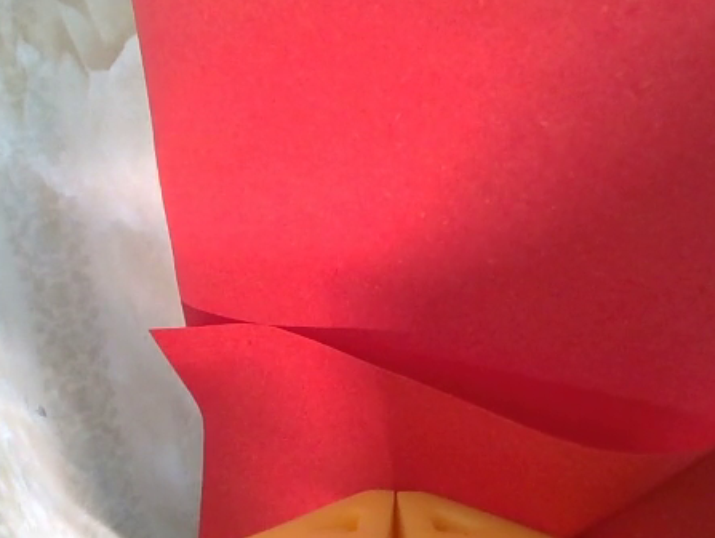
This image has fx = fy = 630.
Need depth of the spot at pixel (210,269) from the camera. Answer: About 0.105 meters.
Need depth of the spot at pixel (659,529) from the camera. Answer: About 0.063 meters.
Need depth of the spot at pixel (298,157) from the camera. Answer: About 0.085 meters.
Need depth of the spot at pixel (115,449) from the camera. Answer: About 0.154 meters.
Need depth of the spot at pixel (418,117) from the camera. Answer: About 0.071 meters.
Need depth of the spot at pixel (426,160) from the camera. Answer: About 0.072 meters.
